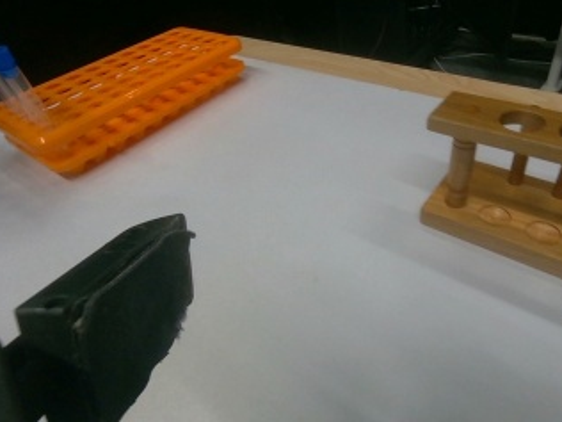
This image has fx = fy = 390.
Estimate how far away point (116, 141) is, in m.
0.371
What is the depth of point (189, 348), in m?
0.221
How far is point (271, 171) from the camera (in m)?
0.334
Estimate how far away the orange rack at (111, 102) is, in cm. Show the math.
Physical size ≈ 22.6 cm
Edges: (18, 147), (232, 55)
Size in pixels = √((232 − 18)² + (147 − 55)²) = 233 px
Distance from the camera = focal length × physical size ÷ size in pixels = 390 × 22.6 ÷ 233 = 37.8 cm
